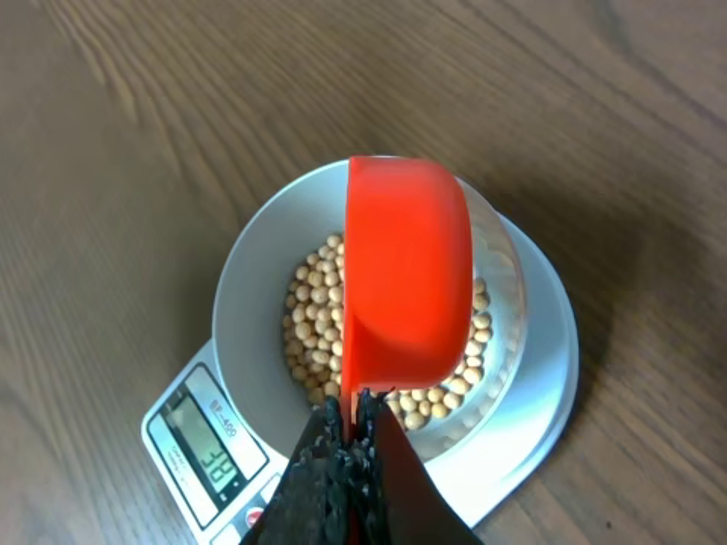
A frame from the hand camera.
[INFO] the scoop depth from viewpoint (m): 0.10
[INFO] the bowl vs the scale farther: scale
[INFO] the scoop overall length (m): 0.05
